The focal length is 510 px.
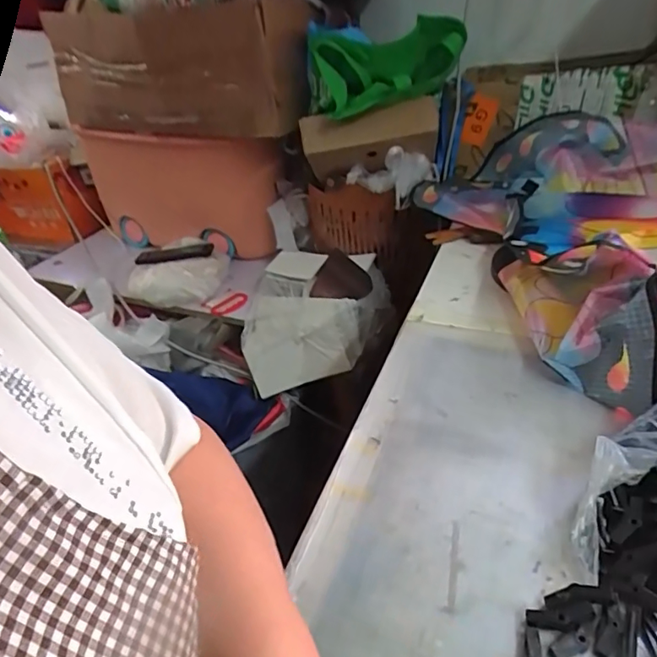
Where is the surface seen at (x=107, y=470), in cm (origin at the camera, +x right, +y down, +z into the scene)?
(-10.5, 6.8, 24.3)

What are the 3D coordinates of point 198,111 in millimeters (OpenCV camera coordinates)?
(-226, -378, 896)

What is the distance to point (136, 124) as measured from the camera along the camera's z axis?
101.0 centimetres

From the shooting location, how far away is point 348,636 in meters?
0.332

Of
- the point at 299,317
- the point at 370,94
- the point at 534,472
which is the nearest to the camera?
the point at 534,472

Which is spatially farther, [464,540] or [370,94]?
[370,94]

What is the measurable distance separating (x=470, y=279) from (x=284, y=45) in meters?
0.513

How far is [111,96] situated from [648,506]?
3.532 ft

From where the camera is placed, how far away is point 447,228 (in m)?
0.796

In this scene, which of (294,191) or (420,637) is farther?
(294,191)

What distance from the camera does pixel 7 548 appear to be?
0.177 m

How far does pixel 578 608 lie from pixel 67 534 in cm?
30.5

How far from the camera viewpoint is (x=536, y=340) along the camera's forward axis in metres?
0.532

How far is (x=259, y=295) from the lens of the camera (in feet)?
3.335

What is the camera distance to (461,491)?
419mm

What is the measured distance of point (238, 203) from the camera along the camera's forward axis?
1.033 metres

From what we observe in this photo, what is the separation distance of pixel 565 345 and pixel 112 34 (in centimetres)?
92.5

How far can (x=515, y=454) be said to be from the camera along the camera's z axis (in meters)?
0.449

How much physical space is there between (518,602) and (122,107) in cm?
103.8

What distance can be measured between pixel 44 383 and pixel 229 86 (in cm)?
78.6

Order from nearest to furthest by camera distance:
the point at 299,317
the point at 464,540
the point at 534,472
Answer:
the point at 464,540 → the point at 534,472 → the point at 299,317

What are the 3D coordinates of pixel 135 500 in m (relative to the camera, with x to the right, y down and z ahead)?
(-0.095, 0.084, 0.251)

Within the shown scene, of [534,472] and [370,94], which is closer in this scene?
[534,472]
